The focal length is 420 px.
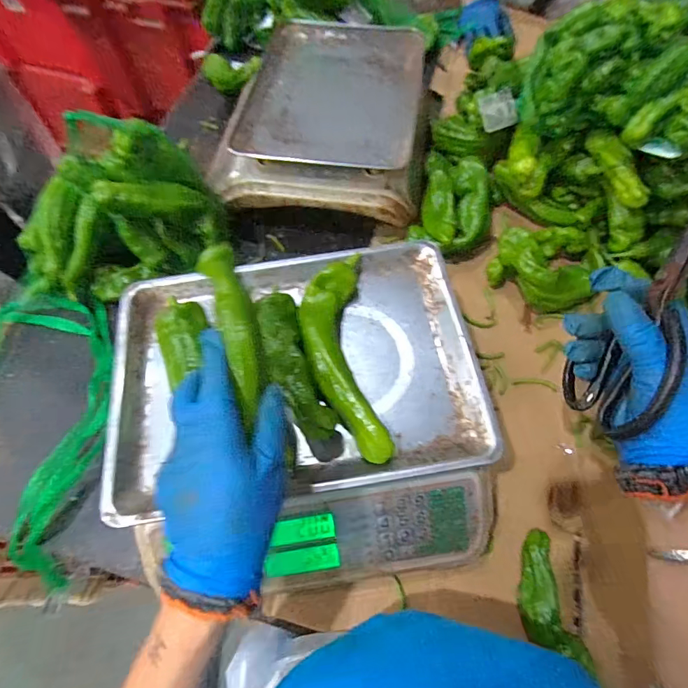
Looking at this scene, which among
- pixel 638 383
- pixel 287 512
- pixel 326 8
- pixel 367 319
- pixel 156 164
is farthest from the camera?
pixel 326 8

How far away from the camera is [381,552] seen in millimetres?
393

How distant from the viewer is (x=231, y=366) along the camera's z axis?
0.294 m

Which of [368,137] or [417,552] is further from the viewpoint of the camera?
[368,137]

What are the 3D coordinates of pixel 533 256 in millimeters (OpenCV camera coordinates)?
(227, -104, 506)

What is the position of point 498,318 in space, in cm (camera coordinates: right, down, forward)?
(20.3, -3.3, 55.3)

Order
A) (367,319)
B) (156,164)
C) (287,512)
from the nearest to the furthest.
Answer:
(287,512), (367,319), (156,164)

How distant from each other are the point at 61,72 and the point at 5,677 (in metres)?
1.810

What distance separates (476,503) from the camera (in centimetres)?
39.2

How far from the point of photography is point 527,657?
268 mm

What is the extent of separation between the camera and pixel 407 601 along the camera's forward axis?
0.409 meters

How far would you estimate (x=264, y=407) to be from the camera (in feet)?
0.960

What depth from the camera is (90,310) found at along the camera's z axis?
56.2cm

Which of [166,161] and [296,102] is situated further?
[296,102]

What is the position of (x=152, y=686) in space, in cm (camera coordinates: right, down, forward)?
(-10.6, 19.0, 23.5)

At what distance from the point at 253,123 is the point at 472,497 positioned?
538mm

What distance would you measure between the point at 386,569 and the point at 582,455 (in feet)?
0.822

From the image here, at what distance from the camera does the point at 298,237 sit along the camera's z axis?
643mm

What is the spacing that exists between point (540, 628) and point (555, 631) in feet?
0.038

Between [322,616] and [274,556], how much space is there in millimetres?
79

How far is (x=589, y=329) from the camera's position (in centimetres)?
31.9

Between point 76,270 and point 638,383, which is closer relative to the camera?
point 638,383

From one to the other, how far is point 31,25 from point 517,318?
1.408m
